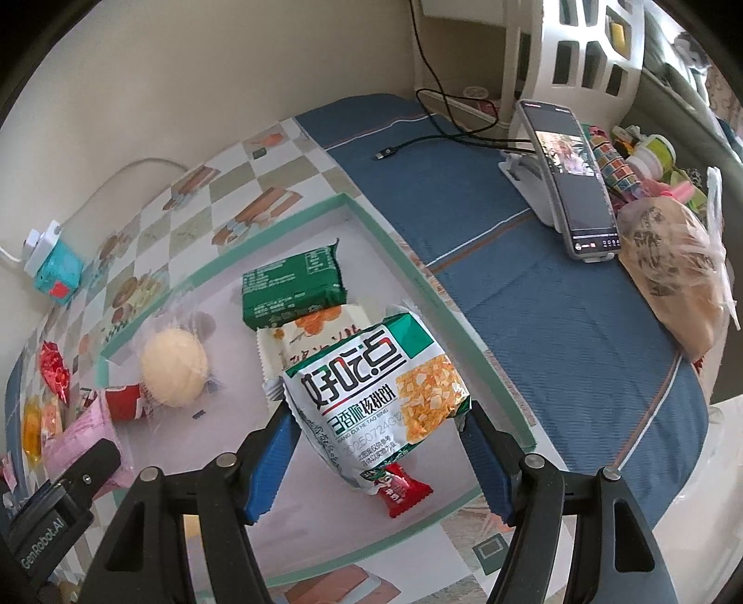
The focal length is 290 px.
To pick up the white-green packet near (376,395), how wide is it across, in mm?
About 62 mm, judging by the image.

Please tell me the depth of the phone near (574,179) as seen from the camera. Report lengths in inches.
Close to 7.2 in.

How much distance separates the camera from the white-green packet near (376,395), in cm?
About 10.2 cm from the camera.

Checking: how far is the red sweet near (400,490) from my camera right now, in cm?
Depth: 13.6 cm.

